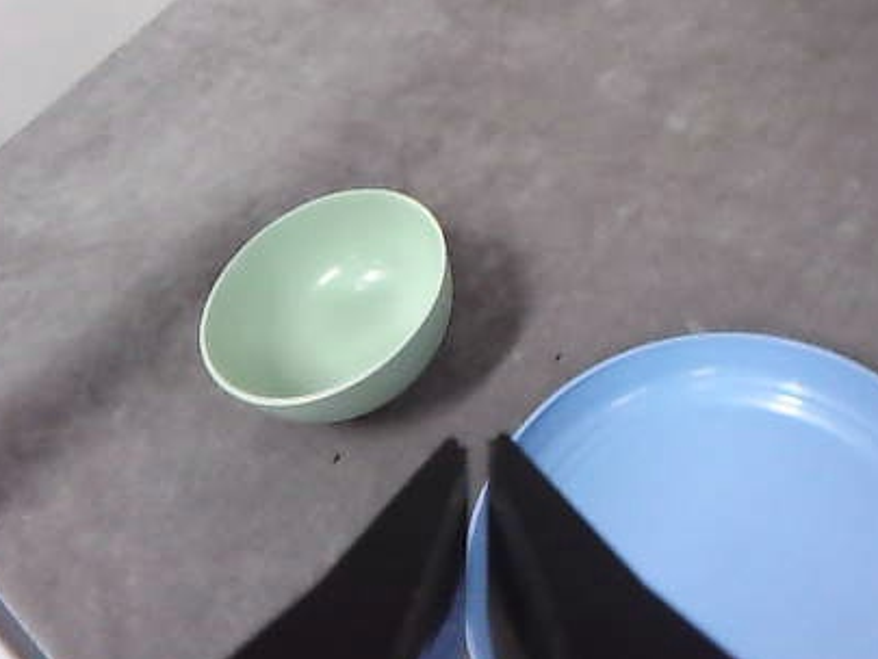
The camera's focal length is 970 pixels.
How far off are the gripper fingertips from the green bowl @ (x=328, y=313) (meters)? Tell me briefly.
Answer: roughly 0.444 m
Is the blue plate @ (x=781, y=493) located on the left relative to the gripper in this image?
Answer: Nope
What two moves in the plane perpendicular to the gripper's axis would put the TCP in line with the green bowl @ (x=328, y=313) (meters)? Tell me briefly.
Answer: Move 0.083 m to the left and 0.172 m down.
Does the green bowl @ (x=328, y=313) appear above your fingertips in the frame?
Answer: Yep.
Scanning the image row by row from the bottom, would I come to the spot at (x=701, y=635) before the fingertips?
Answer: Yep.
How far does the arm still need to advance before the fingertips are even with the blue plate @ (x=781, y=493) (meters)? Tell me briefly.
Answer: 0.234 m in the pointing direction.
